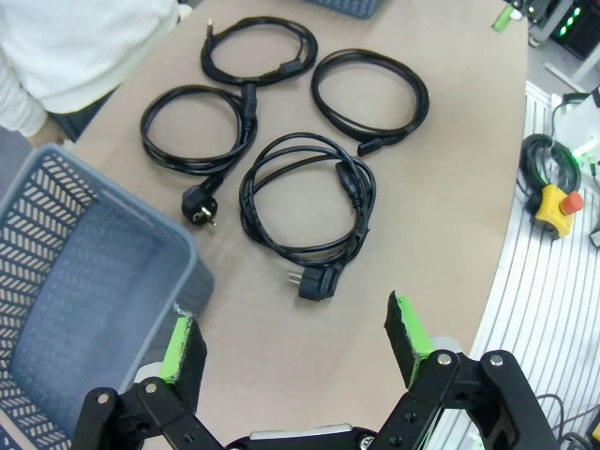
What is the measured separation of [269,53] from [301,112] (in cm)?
12.4

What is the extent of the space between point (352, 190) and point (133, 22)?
42.5 cm

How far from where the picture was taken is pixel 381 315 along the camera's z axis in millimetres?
362

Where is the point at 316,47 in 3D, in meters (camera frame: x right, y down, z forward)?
(0.022, -0.275, 0.462)

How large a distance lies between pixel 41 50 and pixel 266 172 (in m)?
0.402

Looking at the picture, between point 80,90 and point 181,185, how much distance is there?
0.271m

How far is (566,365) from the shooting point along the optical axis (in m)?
0.484

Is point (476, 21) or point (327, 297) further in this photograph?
point (476, 21)

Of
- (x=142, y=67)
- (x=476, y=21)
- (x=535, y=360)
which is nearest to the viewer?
(x=142, y=67)

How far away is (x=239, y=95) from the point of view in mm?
441

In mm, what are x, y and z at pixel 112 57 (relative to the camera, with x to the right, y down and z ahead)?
(-295, -268, 423)

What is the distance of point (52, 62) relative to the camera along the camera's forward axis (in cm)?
37.2

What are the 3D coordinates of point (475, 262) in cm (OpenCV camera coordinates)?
(21.6, 4.1, 38.5)

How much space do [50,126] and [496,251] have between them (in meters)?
0.764

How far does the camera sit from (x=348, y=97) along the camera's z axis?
1.471 ft

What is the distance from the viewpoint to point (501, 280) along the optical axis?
1.745ft

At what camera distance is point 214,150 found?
0.414 metres

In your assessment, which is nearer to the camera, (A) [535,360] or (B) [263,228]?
(B) [263,228]

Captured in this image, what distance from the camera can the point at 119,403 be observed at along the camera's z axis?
86mm

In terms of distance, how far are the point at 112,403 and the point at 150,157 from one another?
37.0 cm

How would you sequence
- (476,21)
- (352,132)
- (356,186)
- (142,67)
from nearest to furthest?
1. (356,186)
2. (352,132)
3. (142,67)
4. (476,21)

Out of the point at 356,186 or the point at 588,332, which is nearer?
the point at 356,186

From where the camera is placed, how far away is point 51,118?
0.485 m
